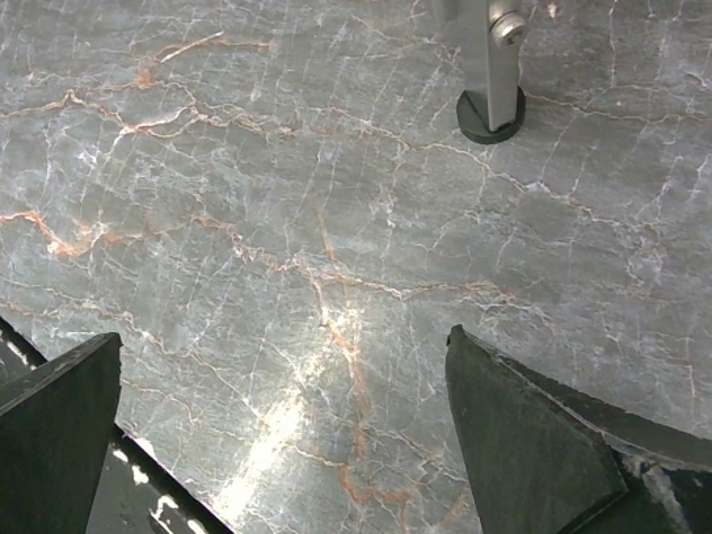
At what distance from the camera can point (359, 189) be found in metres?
0.221

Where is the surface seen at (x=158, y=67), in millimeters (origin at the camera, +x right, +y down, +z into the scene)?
(-96, -96, 266)

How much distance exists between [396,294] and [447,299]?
18mm

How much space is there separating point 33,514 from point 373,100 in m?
0.187

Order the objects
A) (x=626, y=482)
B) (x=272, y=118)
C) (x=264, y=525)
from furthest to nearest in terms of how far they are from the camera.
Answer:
(x=272, y=118), (x=264, y=525), (x=626, y=482)

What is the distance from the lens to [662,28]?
206 millimetres

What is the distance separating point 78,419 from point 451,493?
4.85 inches

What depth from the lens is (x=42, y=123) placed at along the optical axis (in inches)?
11.01

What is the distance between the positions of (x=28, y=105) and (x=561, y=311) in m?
0.279

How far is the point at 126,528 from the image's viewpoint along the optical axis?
0.211 meters

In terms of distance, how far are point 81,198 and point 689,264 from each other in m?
0.246

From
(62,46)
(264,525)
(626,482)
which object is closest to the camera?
(626,482)

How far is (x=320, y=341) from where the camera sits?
0.210m

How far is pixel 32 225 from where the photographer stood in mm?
264

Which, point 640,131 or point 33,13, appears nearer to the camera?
point 640,131

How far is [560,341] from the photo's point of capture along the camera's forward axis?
0.189 m

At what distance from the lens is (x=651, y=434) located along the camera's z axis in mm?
86

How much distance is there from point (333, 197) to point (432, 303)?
0.057 metres

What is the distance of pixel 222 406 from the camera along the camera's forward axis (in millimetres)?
213

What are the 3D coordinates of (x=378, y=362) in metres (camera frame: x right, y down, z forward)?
(0.007, 0.034, 0.202)

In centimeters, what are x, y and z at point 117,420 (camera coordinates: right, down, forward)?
(-9.9, 6.4, 22.4)

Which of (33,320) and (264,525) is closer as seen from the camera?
(264,525)
